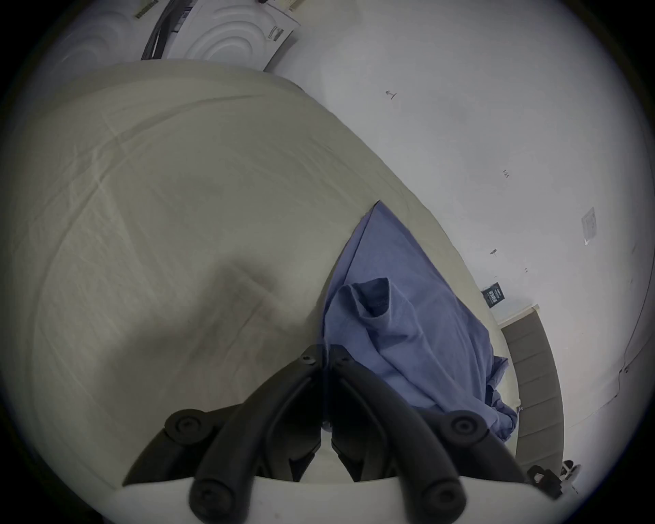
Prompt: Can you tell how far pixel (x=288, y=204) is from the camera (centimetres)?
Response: 19.0cm

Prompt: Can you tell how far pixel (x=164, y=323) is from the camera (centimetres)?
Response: 7.9cm

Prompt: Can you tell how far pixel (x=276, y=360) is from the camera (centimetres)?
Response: 11.1cm

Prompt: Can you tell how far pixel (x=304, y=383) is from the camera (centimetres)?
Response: 7.1cm

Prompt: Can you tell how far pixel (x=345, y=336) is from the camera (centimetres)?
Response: 15.0cm

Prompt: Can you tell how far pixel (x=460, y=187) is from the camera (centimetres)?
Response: 75.2cm

